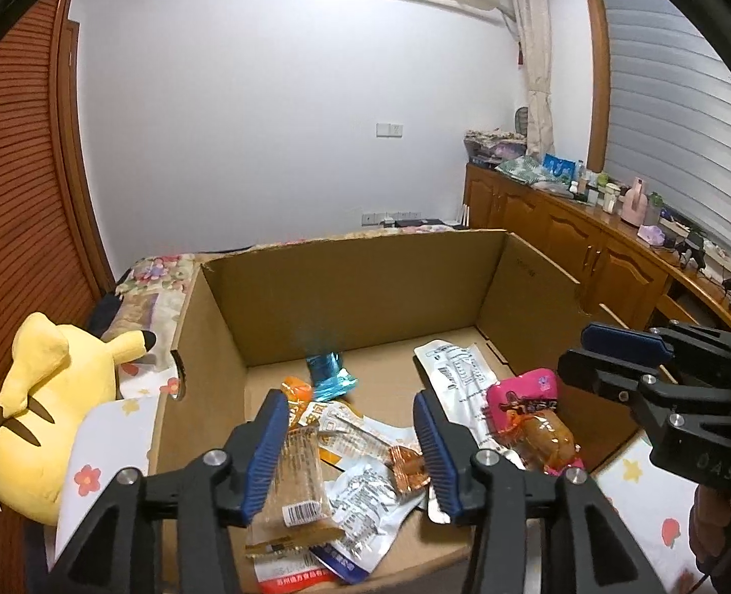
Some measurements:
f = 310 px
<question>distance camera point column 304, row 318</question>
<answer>That's 28.4 cm.</answer>
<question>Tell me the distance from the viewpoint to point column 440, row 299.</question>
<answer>About 32.0 cm.</answer>
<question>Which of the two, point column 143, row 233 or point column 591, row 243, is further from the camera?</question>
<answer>Looks like point column 143, row 233.</answer>
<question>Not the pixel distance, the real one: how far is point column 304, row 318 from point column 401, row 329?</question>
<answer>About 10.4 cm, straight-line.</answer>
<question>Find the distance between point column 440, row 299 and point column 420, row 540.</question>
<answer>roughly 22.9 cm</answer>
